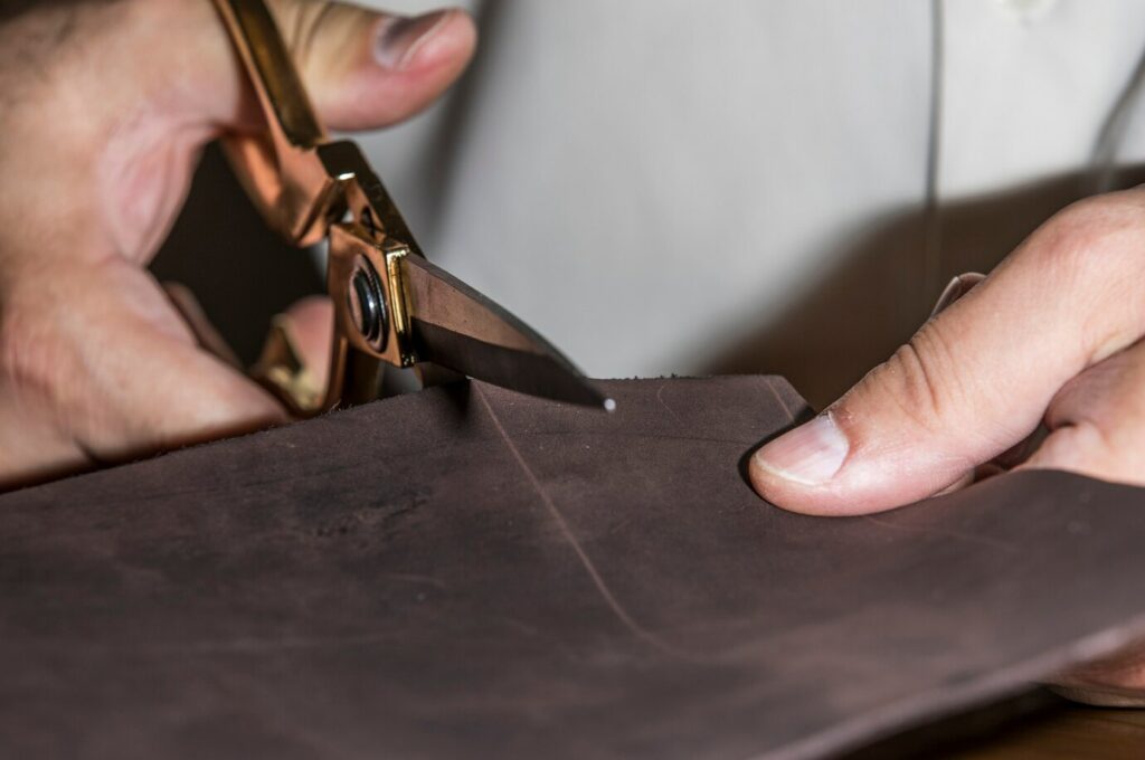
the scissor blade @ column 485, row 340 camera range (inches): 11.9
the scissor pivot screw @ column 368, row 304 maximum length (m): 0.016
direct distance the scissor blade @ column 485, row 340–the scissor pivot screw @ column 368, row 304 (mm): 47
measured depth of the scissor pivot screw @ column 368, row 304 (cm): 34.2
